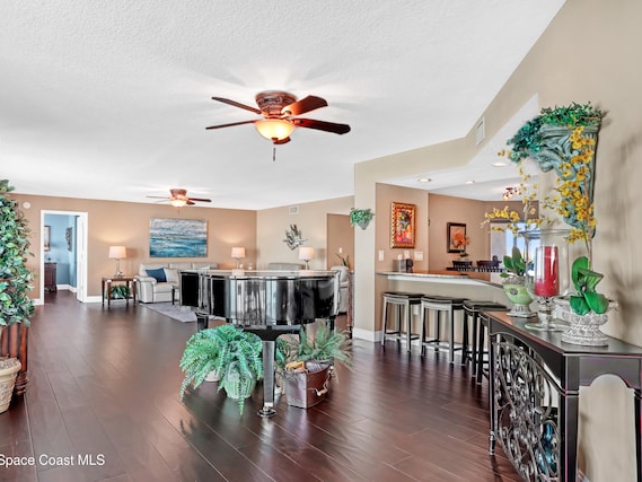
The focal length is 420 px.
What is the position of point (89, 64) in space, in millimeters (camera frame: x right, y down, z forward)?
(-1599, -1216, 2862)

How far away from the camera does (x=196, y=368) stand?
3.35 metres

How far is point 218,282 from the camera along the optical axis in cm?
312

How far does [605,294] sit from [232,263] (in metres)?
10.8

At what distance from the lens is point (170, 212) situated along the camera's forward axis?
35.5 ft

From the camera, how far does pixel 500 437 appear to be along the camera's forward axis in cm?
246

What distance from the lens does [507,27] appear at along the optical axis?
2436 mm

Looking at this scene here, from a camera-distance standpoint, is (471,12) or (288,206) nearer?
(471,12)

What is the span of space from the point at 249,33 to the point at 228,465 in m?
2.51

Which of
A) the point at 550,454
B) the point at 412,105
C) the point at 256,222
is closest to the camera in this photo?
the point at 550,454

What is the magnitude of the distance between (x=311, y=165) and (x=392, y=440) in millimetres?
4290

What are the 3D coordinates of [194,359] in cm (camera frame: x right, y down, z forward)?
(-101, 95, 334)

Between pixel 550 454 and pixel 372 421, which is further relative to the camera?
pixel 372 421

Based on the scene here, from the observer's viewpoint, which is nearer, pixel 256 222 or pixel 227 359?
pixel 227 359

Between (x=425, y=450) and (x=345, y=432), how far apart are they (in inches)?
20.8

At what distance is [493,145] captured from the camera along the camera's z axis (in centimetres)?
379

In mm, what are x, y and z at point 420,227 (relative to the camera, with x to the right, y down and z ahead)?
(1485, -203, 6305)

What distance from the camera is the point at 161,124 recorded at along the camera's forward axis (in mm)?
4198

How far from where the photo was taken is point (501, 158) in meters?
4.38

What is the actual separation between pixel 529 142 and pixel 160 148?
14.4ft

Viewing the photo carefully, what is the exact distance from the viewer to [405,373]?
420 cm

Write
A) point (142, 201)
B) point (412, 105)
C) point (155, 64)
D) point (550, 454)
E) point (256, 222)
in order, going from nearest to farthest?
point (550, 454), point (155, 64), point (412, 105), point (142, 201), point (256, 222)

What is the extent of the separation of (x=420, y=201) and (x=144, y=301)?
256 inches
